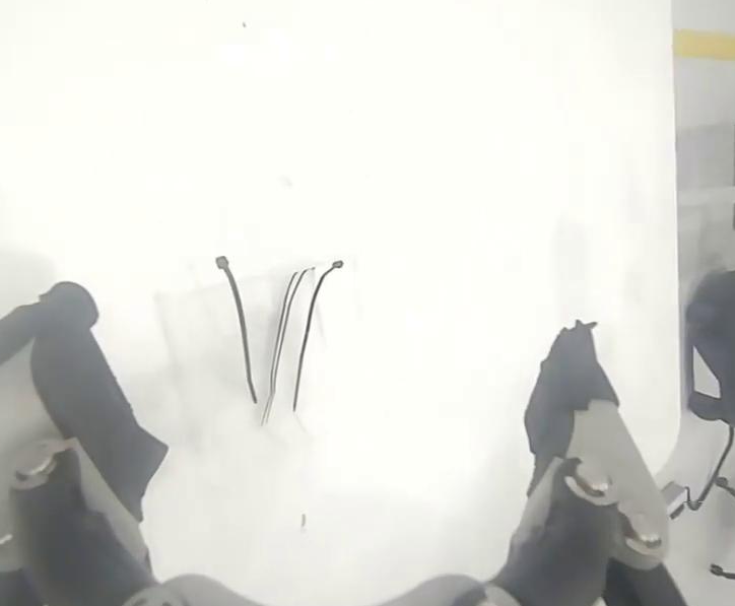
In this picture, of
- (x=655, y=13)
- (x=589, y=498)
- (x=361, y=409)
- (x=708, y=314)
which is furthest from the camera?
(x=708, y=314)

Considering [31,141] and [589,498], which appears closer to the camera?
[589,498]

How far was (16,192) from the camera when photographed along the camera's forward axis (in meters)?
0.18

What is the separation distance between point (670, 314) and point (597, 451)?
558 mm

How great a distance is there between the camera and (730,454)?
2.56 metres

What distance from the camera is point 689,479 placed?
231.9 centimetres

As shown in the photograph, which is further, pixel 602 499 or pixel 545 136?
pixel 545 136

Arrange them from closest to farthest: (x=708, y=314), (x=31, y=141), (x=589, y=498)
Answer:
(x=589, y=498) < (x=31, y=141) < (x=708, y=314)

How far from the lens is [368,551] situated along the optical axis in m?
0.31

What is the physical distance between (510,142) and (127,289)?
30.2 centimetres

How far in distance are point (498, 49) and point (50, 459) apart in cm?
38.6

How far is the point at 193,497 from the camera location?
0.24 metres

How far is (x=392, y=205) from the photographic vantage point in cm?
30.6

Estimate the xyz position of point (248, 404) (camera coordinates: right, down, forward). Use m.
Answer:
(-0.070, 0.059, 0.253)

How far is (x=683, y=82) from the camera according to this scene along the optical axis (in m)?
1.94

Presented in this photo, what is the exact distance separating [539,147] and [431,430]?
249 mm

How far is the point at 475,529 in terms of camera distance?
383mm

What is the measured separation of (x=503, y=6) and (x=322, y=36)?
167 millimetres

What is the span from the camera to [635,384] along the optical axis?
52.5 cm

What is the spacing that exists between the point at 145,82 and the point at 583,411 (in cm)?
22.8

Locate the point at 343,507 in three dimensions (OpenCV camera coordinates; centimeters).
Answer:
(-1.8, 13.7, 29.8)

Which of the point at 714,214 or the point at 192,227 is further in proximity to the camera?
the point at 714,214

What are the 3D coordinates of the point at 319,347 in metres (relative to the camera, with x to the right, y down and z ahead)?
(-0.032, 0.029, 0.279)
